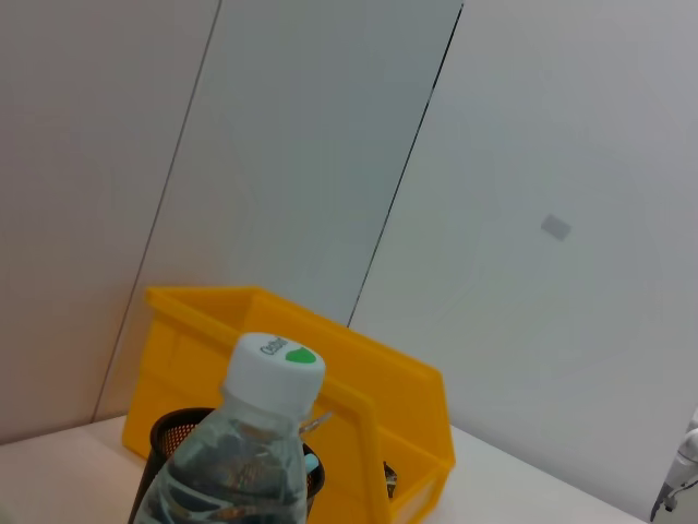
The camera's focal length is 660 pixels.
Is the separation between point (168,38) and the camera under 7 inches? Reply YES or NO.
Answer:
NO
Give me the range from the camera to the yellow trash can at (371,405). Report lengths in inches. No need to be exact. Just the number.
Answer:
16
Estimate the distance from the camera to point (181,313). Report lengths in inches. No need to be exact. Just the number.
Answer:
18
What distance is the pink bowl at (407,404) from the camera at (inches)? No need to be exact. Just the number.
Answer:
not visible
Distance from camera to point (563,107) minus distance to the bottle at (260,438): what is it (inches)? No need to be exact. Just the number.
Answer:
22
